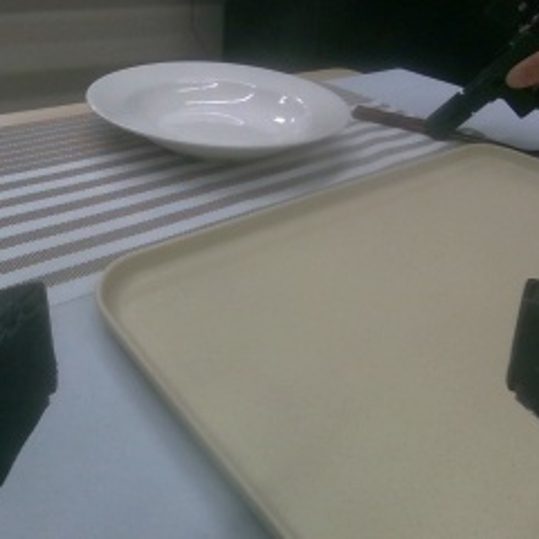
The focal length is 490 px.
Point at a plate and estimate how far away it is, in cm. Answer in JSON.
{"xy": [218, 111], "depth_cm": 44.9}
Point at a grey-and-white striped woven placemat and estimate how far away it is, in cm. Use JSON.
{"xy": [57, 192], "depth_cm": 31.8}
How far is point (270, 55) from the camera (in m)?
1.367
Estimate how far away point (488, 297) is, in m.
0.255
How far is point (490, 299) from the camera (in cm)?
25.4
